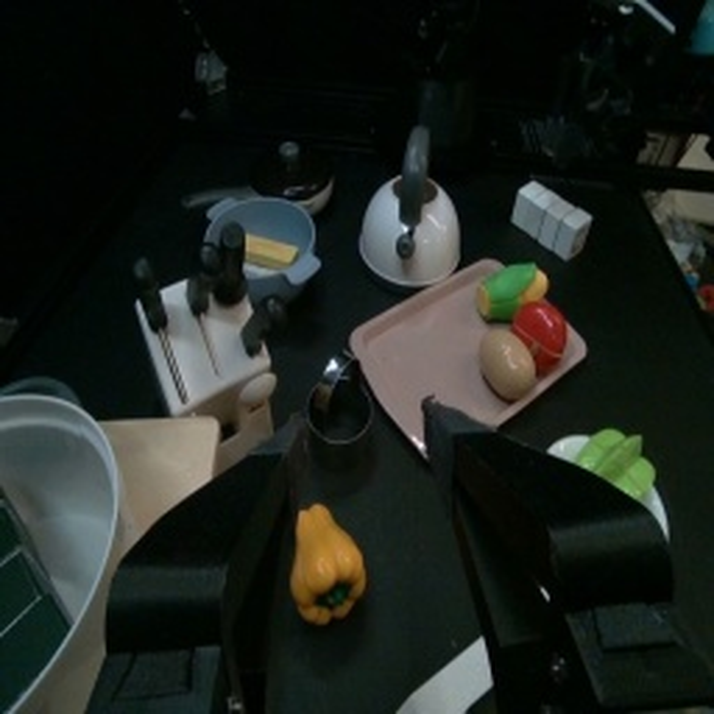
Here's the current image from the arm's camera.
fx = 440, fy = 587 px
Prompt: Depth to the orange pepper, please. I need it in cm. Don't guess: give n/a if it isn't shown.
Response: 31.8 cm

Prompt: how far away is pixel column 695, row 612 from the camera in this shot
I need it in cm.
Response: 35.5 cm

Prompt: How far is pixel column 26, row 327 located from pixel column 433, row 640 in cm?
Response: 52.2 cm

